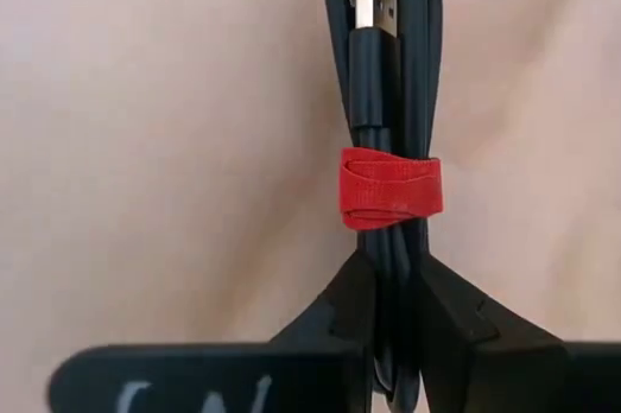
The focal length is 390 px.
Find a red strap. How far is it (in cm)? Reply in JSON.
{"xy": [390, 188], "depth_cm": 8.4}
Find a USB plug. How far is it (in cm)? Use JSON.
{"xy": [378, 11], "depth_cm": 8.8}
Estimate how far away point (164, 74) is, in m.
0.106
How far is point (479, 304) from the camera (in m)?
0.072
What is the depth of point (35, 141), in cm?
9.7
